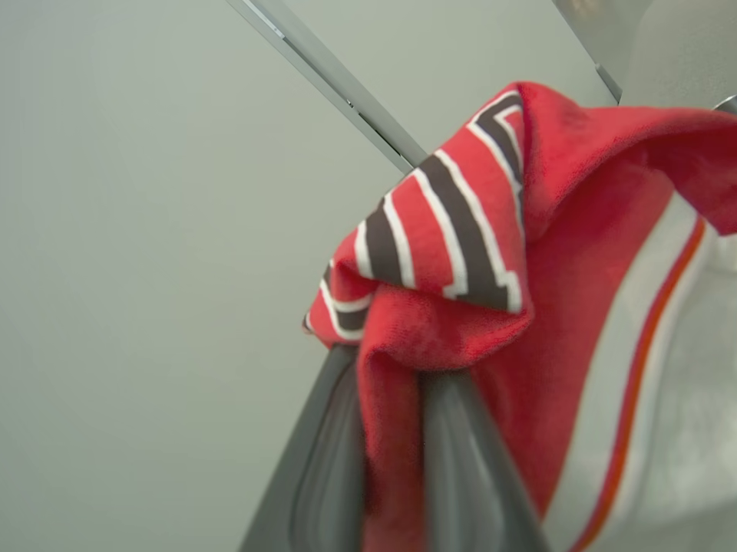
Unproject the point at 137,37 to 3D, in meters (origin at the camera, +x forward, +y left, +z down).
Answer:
(0.424, 0.268, -0.277)

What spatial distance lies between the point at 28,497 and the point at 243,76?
519 millimetres

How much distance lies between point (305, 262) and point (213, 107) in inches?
9.03

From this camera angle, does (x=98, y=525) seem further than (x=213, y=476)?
No

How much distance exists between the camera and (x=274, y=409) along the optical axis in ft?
1.66

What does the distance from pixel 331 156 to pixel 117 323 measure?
13.65 inches

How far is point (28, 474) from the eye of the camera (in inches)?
14.45

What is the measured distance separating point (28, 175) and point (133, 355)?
8.53 inches

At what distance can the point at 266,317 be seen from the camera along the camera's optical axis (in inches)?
20.06

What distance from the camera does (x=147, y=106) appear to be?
0.43 meters

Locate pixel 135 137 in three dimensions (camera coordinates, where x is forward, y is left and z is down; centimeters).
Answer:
(43.2, 26.8, -16.1)

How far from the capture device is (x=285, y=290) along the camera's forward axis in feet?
1.71

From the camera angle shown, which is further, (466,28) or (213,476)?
(466,28)

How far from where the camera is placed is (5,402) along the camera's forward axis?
0.36 m

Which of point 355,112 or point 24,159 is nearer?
point 24,159

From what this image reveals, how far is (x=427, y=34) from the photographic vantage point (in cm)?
71.3

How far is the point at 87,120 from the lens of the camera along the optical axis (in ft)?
1.34
